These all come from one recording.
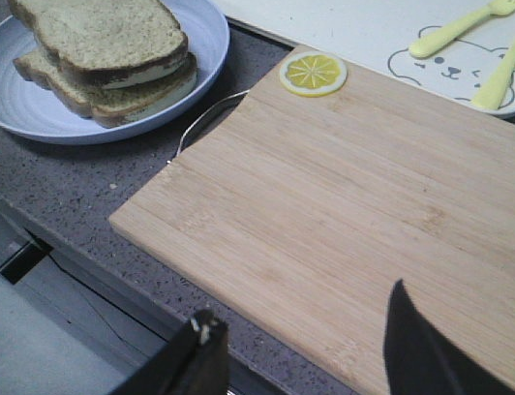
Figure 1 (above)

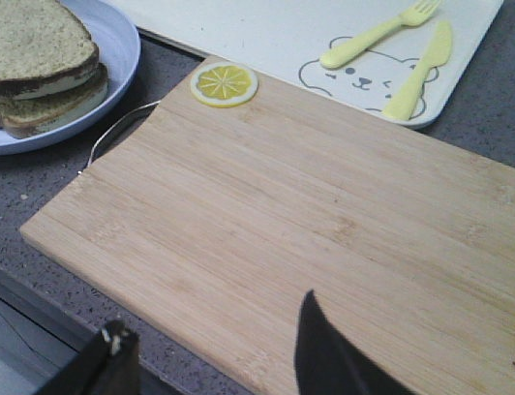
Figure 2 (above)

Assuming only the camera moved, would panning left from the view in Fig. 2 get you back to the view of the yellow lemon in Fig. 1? yes
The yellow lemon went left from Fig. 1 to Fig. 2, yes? yes
